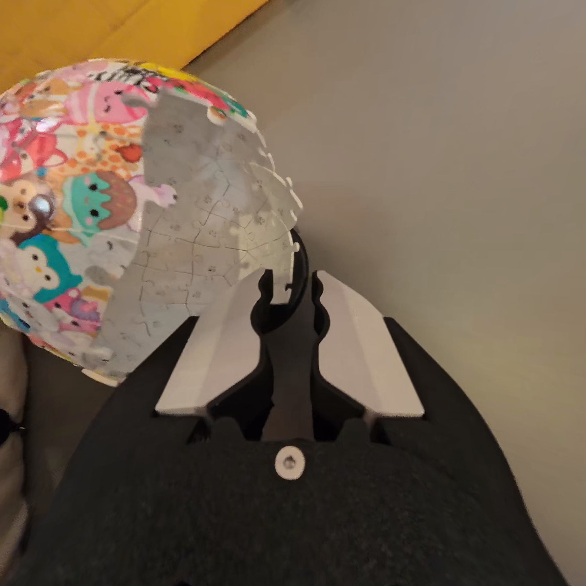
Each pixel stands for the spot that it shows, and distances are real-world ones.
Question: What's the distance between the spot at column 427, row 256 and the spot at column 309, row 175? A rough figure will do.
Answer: 0.10 meters.

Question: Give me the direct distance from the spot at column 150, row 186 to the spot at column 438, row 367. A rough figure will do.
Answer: 0.09 meters.

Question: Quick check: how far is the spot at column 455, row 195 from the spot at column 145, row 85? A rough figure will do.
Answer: 0.16 meters.

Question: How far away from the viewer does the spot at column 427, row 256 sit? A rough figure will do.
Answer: 0.15 meters.

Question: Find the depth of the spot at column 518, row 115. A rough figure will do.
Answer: 0.14 meters.

